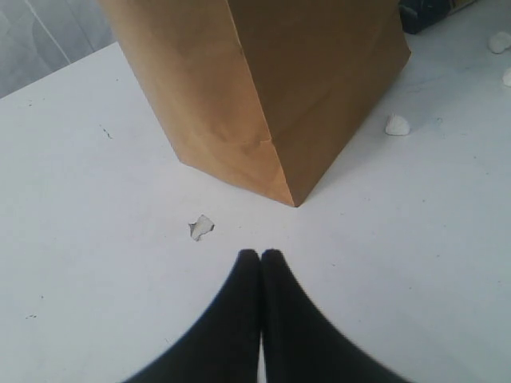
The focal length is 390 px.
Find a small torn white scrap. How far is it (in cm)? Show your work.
Location: (204, 225)
Edge pixels: (190, 235), (210, 220)
Apparent span = √((210 − 190)² + (235 − 220)²) = 25 px
Actual span ≈ 2.0 cm
Depth = focal length × actual span / apparent span = 390 × 2.0 / 25 = 31.2 cm
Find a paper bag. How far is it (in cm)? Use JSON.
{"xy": [259, 88], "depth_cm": 23.8}
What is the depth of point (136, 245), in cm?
32.0
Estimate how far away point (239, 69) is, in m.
0.231
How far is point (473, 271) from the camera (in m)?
0.238
